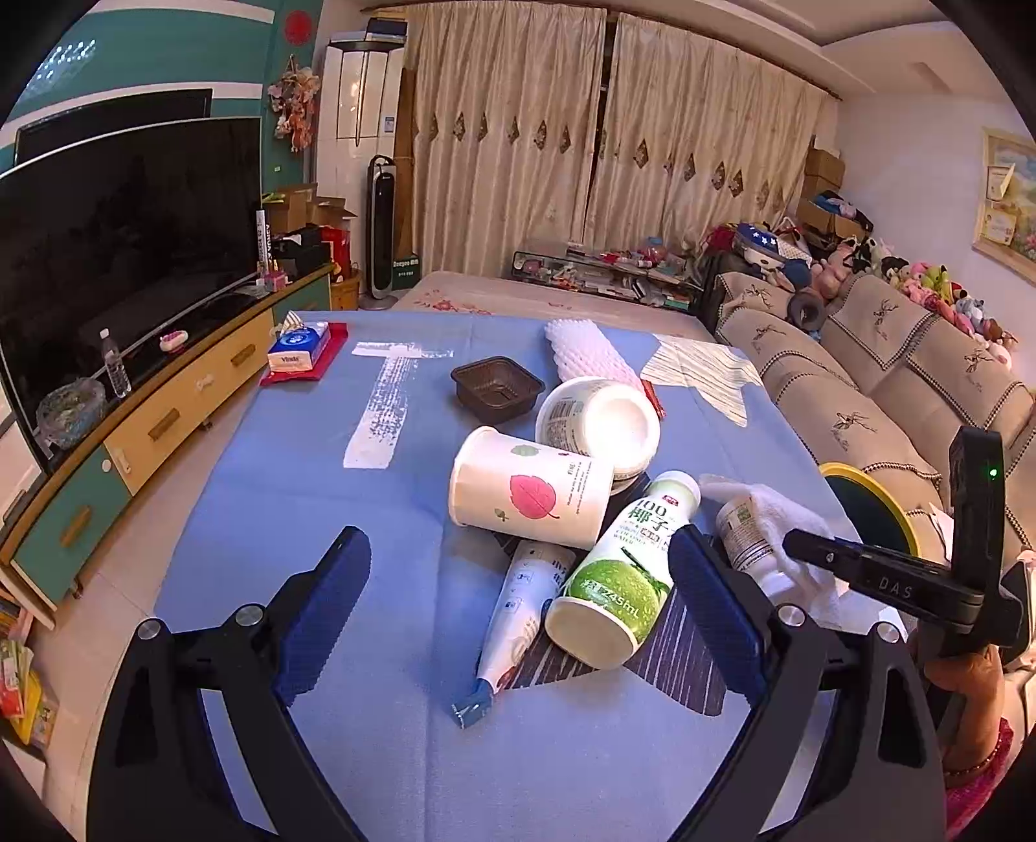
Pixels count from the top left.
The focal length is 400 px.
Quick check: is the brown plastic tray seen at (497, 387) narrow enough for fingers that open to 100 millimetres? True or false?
true
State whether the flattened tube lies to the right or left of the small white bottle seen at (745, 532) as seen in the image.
left
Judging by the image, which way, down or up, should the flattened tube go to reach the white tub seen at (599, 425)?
up
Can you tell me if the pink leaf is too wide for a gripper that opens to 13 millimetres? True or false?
true
